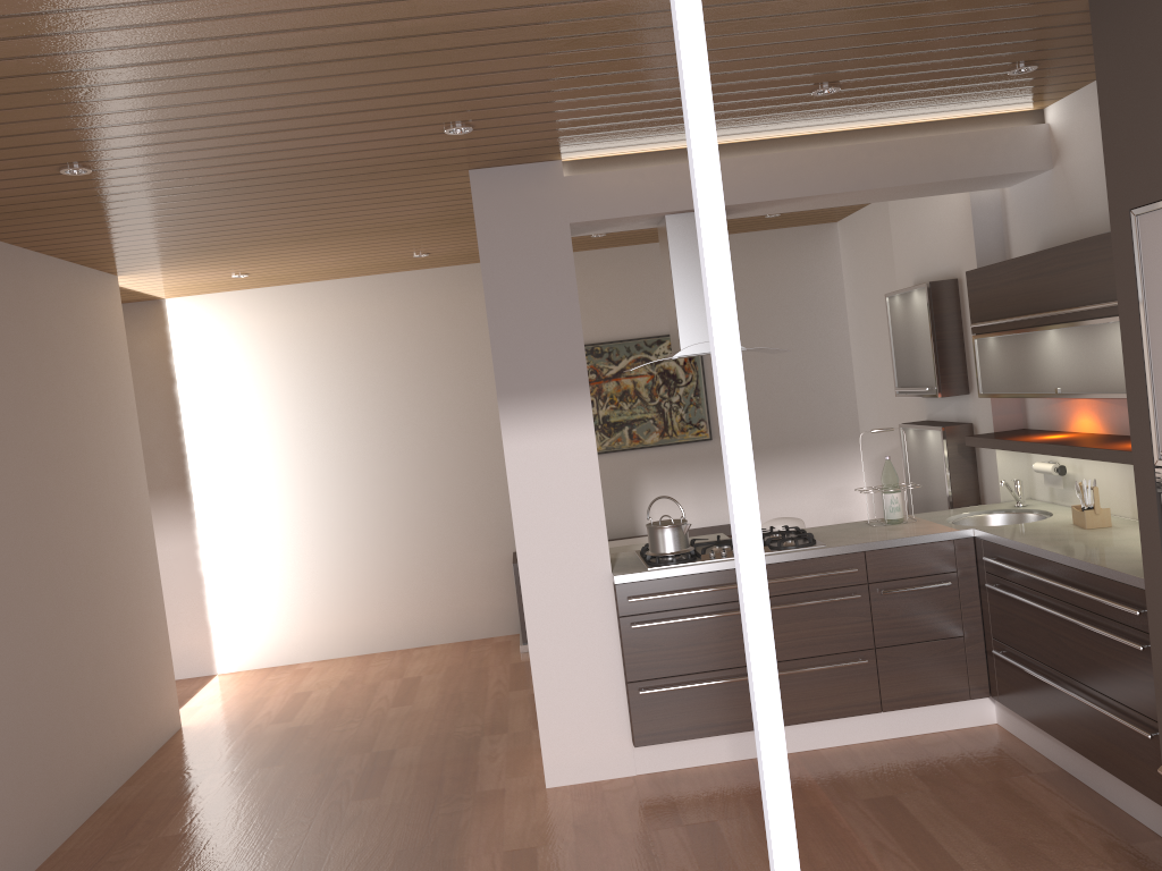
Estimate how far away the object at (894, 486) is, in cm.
476.7
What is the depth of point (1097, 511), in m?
4.100
